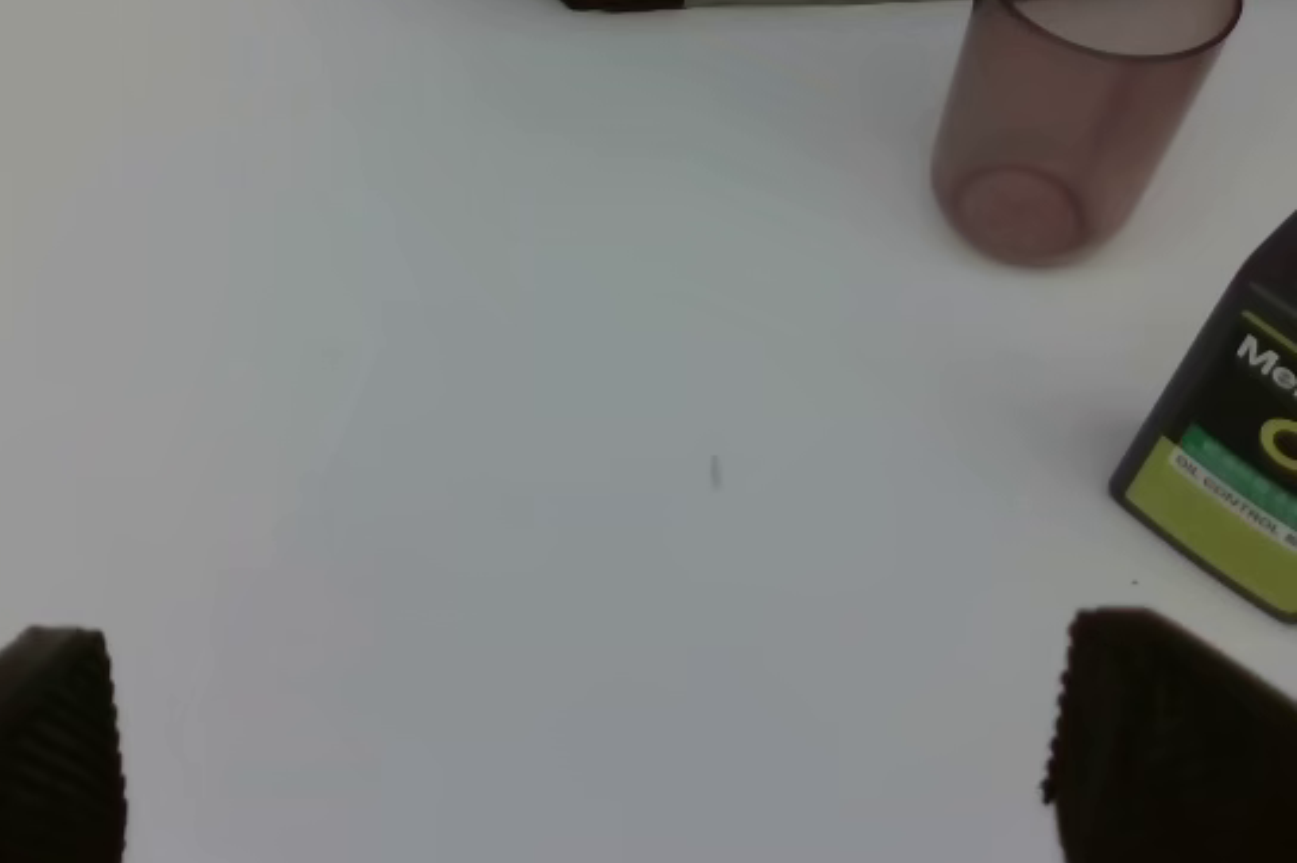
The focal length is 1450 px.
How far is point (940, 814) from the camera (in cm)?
36.3
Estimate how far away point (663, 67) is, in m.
0.55
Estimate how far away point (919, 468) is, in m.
0.43
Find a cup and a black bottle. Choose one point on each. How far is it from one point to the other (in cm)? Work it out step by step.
Cup: at (1076, 89), depth: about 41.5 cm
Black bottle: at (1224, 470), depth: about 37.8 cm
Offset in the image plane: about 10.6 cm
Depth offset = 41.5 - 37.8 = 3.7 cm
Distance = sqrt(offset in the image plane^2 + depth offset^2) = sqrt(10.6^2 + 3.7^2) = 11.2 cm
